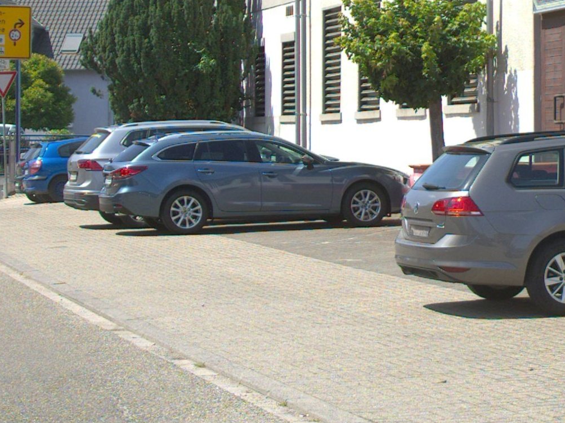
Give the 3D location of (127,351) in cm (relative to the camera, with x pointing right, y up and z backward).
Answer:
(-110, -100, -1386)

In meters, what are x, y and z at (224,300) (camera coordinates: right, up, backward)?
(-0.52, -0.80, -17.35)

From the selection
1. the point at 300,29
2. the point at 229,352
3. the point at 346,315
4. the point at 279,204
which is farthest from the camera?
the point at 300,29

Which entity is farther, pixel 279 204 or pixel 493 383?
pixel 279 204

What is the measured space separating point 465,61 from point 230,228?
424 cm

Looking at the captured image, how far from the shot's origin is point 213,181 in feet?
93.0

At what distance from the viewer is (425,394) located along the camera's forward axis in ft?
37.2

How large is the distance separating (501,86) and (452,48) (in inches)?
61.4

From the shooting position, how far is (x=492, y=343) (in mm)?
13854

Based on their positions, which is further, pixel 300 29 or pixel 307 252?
pixel 300 29

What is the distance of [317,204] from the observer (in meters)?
28.7

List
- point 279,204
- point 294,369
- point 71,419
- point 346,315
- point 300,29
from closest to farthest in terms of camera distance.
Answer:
point 71,419, point 294,369, point 346,315, point 279,204, point 300,29

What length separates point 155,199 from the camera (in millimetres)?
28113

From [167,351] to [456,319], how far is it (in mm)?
2694

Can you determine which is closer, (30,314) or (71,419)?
(71,419)

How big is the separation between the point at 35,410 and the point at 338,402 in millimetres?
1702

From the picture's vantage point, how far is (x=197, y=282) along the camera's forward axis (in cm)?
1925

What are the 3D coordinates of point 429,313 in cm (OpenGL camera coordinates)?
(122, -84, -1602)

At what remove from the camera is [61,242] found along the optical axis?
2666 cm

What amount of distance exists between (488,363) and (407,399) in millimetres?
1673

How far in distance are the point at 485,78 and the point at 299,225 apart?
3553 millimetres

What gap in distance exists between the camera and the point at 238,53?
4191cm

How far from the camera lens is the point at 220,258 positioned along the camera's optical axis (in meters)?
22.6
